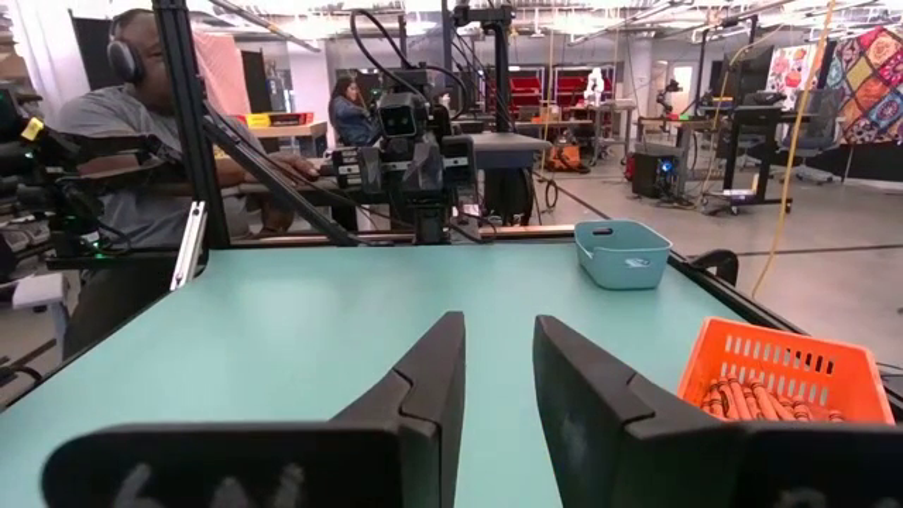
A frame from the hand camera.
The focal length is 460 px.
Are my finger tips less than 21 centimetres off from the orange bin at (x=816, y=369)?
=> No.
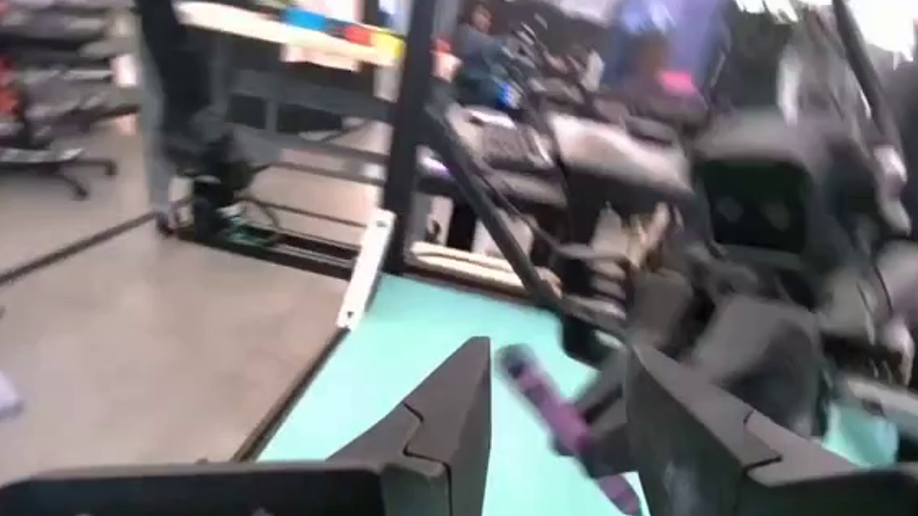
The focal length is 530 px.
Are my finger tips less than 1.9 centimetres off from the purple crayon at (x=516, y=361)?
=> No.
